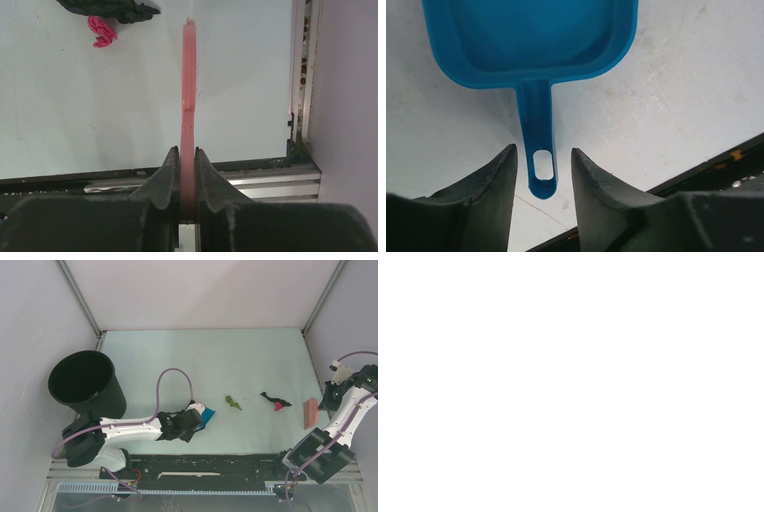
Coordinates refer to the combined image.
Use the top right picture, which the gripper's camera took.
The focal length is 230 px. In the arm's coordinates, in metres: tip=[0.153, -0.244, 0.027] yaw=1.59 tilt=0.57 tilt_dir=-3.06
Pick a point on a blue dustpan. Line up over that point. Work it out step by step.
Blue dustpan: pixel (531, 36)
Where the gripper would land: (543, 146)
Error right in the picture ≈ -0.008 m
Error up in the picture ≈ 0.073 m
Picture right, in the arm's axes = (cos(yaw), sin(yaw)) = (cos(1.59), sin(1.59)) = (-0.019, 1.000)
Picture up, in the arm's axes = (-sin(yaw), cos(yaw)) = (-1.000, -0.019)
Move = error right × picture right + error up × picture up = -0.008 × (-0.019, 1.000) + 0.073 × (-1.000, -0.019) = (-0.073, -0.009) m
Target = tip + move = (0.153, -0.244) + (-0.073, -0.009) = (0.080, -0.253) m
Distance to move = √((-0.073)² + (-0.009)²) = 0.074 m
Lined up to begin with (within 0.02 m)? 0.074 ≥ 0.02, so no
